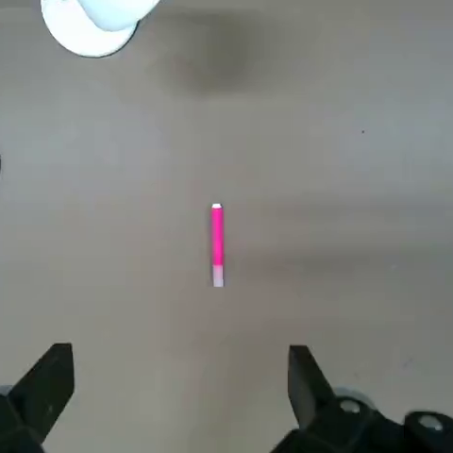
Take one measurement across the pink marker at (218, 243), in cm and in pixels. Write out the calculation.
Actual size ≈ 13.3 cm
Opposite edges: (218, 204), (218, 287)
Size in pixels = 287 - 204 = 83 px
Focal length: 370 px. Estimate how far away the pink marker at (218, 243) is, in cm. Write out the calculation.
Depth = focal length * actual size / size in pixels = 370 * 13.3 / 83 = 59.3 cm
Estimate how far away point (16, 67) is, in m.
0.539
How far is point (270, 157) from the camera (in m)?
0.562
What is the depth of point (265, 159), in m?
0.563
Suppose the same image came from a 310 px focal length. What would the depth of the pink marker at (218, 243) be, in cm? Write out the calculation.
Depth = focal length * actual size / size in pixels = 310 * 13.3 / 83 = 49.7 cm
